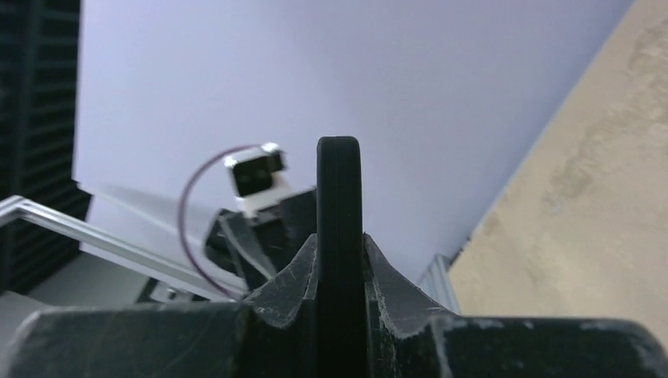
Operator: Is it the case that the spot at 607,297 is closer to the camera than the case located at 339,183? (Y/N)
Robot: N
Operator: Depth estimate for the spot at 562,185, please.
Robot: 546 millimetres
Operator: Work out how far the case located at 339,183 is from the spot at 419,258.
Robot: 804 millimetres
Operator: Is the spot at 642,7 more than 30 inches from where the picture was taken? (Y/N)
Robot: N
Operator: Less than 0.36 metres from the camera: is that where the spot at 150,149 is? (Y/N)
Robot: N
